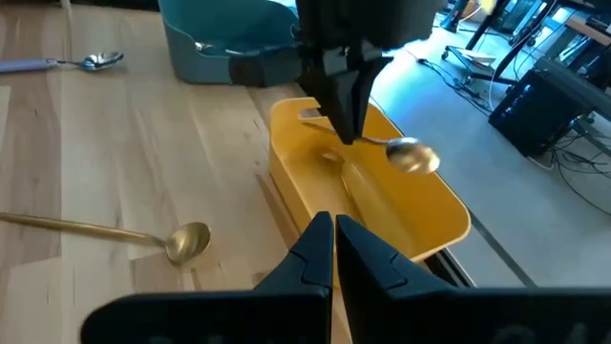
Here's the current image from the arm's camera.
Query: Which is nearest the camera out of pixel (386, 247) and pixel (253, 224)?
Result: pixel (386, 247)
Query: Would pixel (40, 320) be farther from the viewpoint than pixel (446, 161)? Return a boolean.
Result: False
Query: Camera-to-pixel (349, 38) range, in m? Digits only.
Result: 0.243
Query: From where the camera is, is pixel (352, 298) the more distant one compared to pixel (53, 243)? Return a boolean.
Result: False
Query: Measure pixel (253, 224) to pixel (386, 247), straight line. (Unit: m) Digits only.
Result: 0.250
